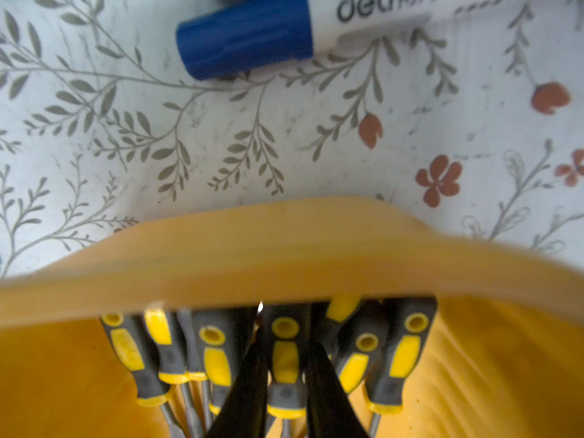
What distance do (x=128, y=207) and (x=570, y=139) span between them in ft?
0.54

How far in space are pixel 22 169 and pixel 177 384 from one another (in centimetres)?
10.7

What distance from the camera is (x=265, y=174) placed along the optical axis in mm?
94

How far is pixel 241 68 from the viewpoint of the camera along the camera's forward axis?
74mm

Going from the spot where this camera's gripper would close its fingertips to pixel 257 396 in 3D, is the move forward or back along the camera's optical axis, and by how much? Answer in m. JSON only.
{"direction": "back", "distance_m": 0.024}

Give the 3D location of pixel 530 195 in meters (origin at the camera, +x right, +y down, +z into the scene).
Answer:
(0.089, -0.008, 0.092)

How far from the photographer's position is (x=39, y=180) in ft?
0.33

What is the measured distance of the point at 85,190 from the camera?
100mm

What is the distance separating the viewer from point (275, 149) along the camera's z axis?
9.1 cm

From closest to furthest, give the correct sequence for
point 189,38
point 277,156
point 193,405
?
point 189,38
point 277,156
point 193,405

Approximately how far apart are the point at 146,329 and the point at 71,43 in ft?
0.33

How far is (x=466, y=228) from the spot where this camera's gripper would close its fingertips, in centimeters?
8.3

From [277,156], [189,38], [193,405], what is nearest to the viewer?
[189,38]

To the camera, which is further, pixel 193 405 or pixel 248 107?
pixel 193 405

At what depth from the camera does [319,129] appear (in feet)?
0.29

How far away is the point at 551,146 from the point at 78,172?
0.18 meters

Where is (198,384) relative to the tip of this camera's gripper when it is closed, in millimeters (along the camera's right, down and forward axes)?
(-46, 27, 25)

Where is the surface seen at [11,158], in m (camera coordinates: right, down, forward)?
(-0.113, -0.023, 0.097)

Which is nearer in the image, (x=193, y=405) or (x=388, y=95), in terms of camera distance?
(x=388, y=95)

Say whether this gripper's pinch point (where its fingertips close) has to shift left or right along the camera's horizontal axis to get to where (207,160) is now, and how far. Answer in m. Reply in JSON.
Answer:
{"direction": "left", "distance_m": 0.032}

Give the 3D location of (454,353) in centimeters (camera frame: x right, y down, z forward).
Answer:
(6.2, 4.8, 9.5)

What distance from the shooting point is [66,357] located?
9.7 centimetres

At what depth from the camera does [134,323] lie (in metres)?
0.10

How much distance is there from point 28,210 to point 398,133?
0.504 feet

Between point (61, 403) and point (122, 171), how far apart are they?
0.288 ft

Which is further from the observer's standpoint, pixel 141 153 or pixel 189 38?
pixel 141 153

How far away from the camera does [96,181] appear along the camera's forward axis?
98 mm
